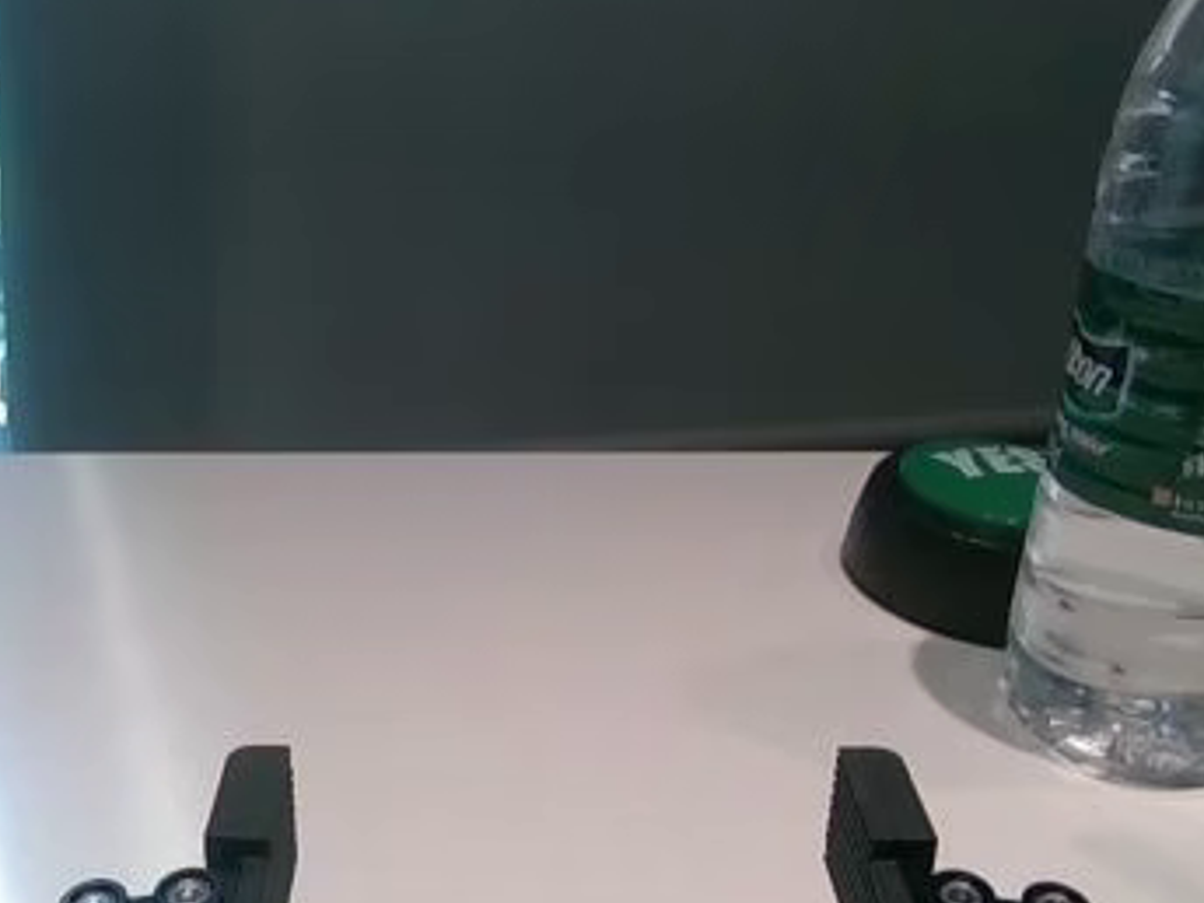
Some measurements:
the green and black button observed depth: 383 millimetres
